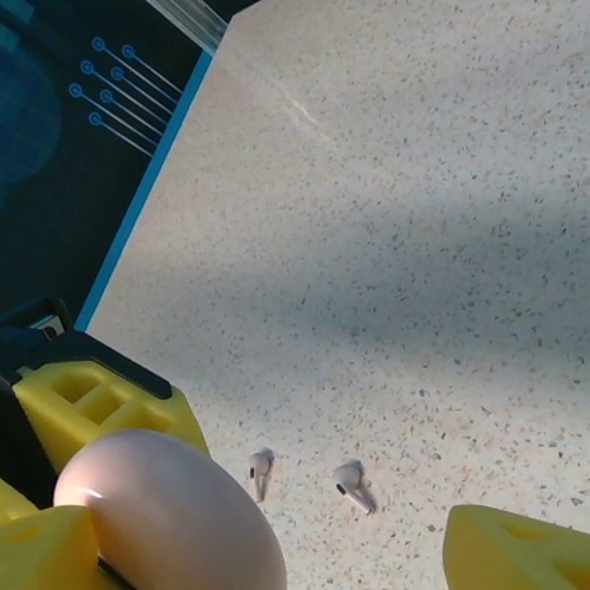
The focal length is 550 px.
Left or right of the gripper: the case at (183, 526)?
left
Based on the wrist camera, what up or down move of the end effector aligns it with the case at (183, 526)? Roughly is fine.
6 mm up
